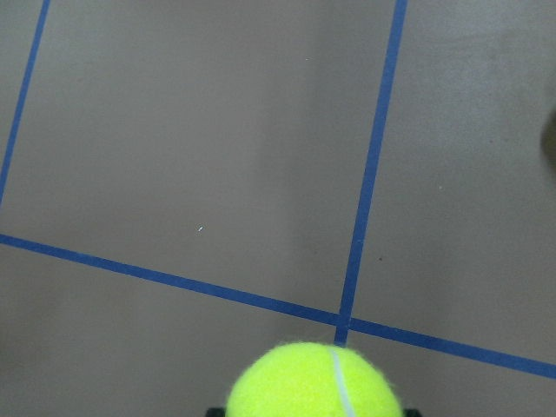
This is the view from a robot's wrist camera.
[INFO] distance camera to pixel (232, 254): 14.5 in
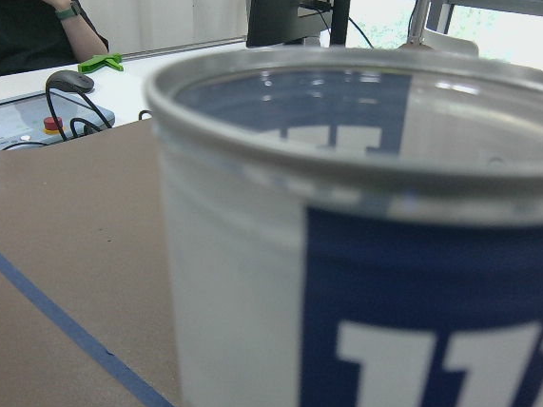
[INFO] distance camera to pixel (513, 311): 5.0 in
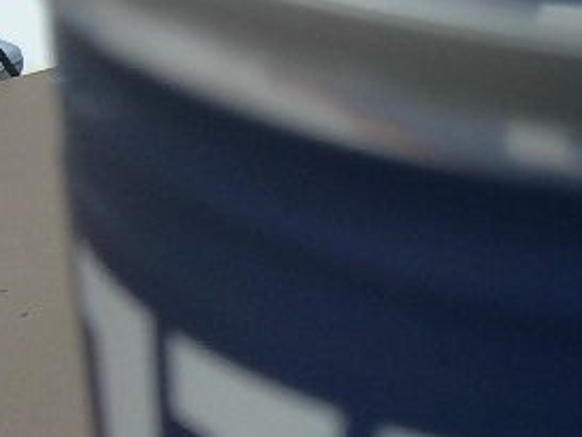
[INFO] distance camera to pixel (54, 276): 16.5 in
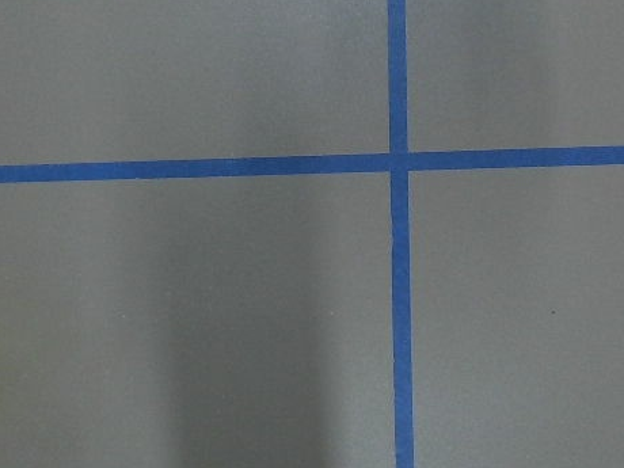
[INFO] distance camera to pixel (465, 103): 13.4 in
